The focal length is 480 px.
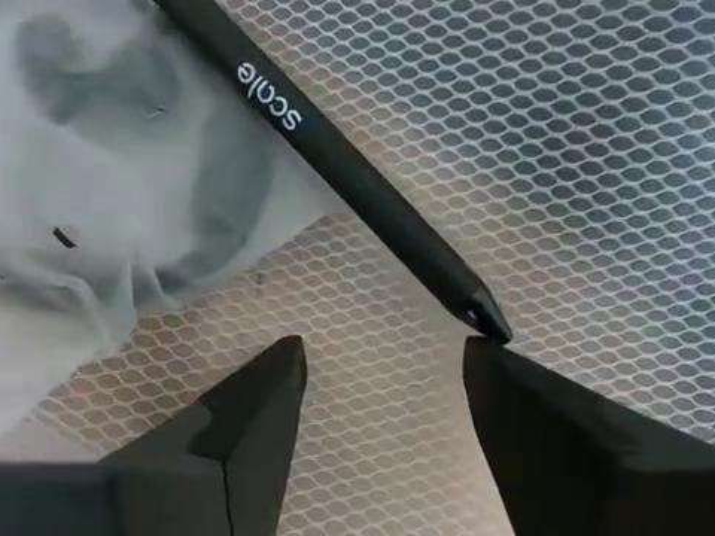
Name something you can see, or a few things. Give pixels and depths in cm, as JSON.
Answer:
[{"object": "black pen", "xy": [347, 164], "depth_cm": 9.5}]

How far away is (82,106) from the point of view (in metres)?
0.098

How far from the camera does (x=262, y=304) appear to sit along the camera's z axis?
0.344ft

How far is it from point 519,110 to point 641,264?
0.153 feet

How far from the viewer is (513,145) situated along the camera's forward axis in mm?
113

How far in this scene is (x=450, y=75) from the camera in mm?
111

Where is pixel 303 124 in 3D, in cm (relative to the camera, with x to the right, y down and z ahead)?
(-1.1, -2.8, 9.4)

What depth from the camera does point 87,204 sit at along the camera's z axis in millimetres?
98

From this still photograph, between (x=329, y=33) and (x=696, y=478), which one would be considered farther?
(x=329, y=33)

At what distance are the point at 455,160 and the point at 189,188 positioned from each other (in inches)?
2.36

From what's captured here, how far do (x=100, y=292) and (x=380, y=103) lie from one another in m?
0.074

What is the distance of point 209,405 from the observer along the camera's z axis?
0.070 meters

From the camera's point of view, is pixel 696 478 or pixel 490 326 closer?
pixel 696 478

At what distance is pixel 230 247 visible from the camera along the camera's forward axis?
10.2cm

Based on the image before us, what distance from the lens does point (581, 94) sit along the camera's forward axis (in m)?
0.114

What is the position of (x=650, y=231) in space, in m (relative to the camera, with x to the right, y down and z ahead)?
(0.069, -0.009, 0.116)

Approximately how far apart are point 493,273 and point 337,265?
0.038 m

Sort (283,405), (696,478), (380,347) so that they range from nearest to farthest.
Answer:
(696,478)
(283,405)
(380,347)
